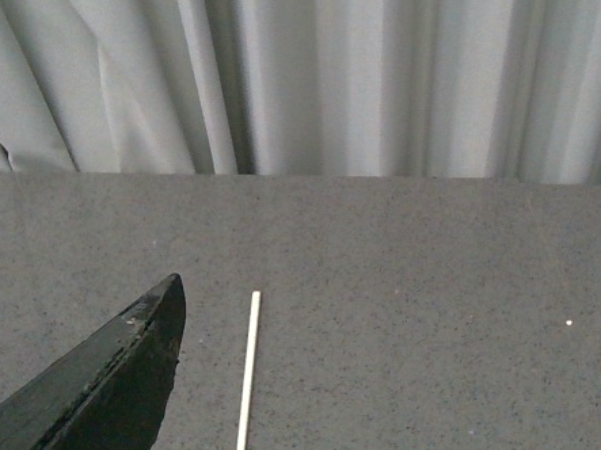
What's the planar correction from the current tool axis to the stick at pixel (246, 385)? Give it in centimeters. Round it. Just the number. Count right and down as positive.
(-9, 28)
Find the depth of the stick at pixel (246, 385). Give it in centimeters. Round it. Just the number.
42
